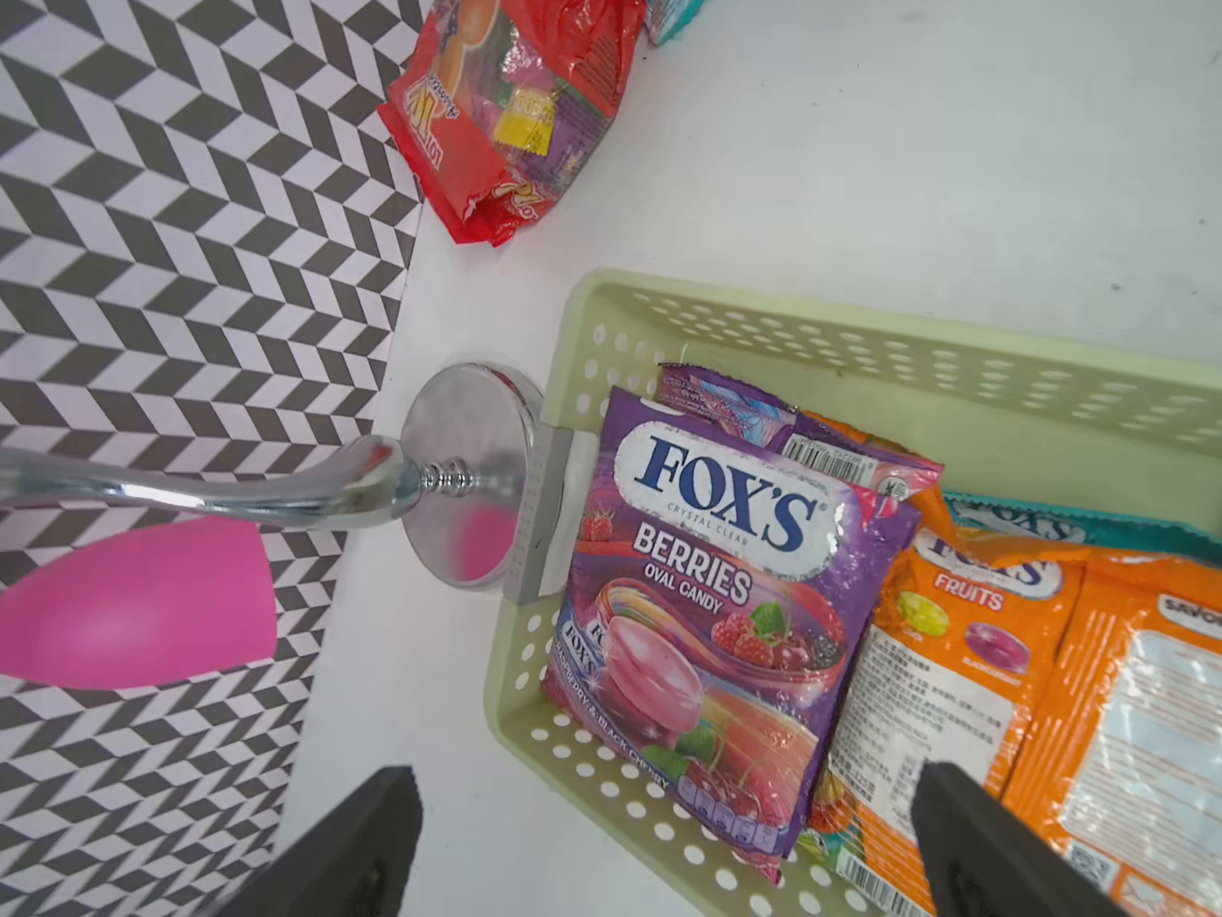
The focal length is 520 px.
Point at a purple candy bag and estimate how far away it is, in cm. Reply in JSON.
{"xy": [733, 555], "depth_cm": 19.5}
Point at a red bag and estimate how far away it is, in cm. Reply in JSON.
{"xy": [497, 113], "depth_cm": 27.8}
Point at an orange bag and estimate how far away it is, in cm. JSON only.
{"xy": [1178, 774], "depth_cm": 14.2}
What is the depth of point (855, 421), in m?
0.24
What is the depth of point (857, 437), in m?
0.21
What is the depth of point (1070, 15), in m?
0.20
